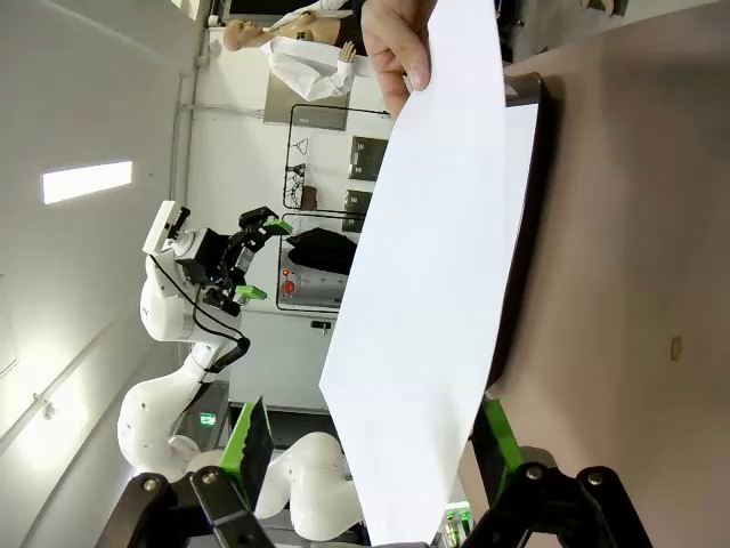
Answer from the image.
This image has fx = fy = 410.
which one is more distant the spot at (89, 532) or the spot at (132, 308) The spot at (132, 308)
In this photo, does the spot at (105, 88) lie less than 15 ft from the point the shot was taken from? Yes
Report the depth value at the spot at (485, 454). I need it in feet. 0.4 ft
